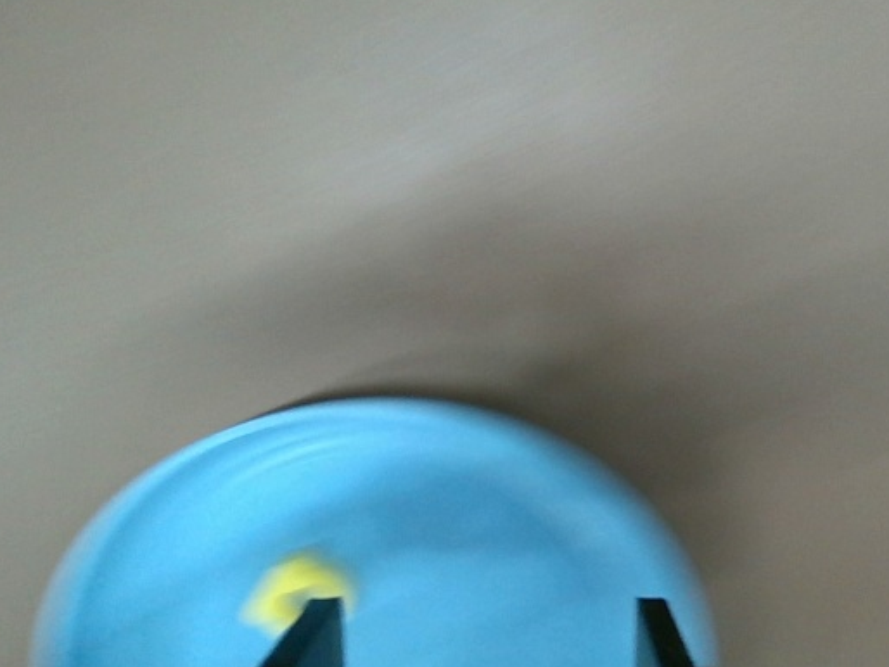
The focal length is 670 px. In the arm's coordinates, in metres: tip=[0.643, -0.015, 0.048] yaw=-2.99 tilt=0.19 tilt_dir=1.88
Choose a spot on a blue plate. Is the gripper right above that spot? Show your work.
Blue plate: at (497, 553)
Spot straight below the gripper: (493, 528)
Gap right in the picture ≈ 0.002 m
Gap up in the picture ≈ -0.009 m
Picture right, in the arm's axes = (cos(yaw), sin(yaw)) = (cos(-2.99), sin(-2.99)) = (-0.989, -0.151)
Picture up, in the arm's axes = (-sin(yaw), cos(yaw)) = (0.151, -0.989)
Move = gap right × picture right + gap up × picture up = 0.002 × (-0.989, -0.151) + (-0.009) × (0.151, -0.989) = (-0.003, 0.009) m
New position = tip + move = (0.643, -0.015) + (-0.003, 0.009) = (0.640, -0.006) m
Length of the move = √((-0.003)² + 0.009²) = 0.009 m
Lined up (within 0.02 m)? 0.009 < 0.02, so yes
